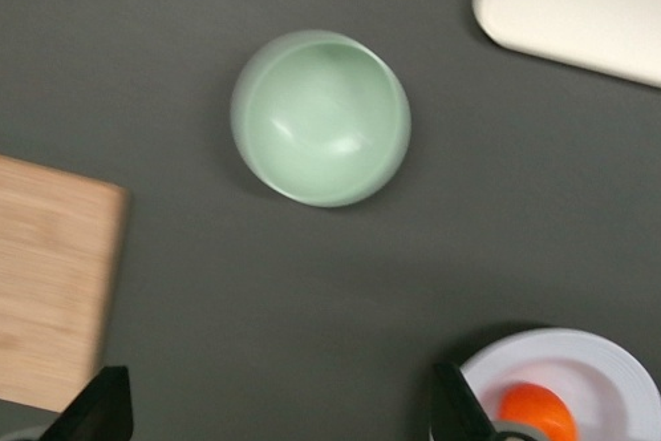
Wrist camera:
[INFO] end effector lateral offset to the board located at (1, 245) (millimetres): left: 283
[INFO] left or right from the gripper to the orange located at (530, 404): right
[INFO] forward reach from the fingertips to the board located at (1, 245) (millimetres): 315
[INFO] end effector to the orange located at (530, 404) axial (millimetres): 305
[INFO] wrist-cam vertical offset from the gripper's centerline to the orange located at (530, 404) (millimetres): down: 154
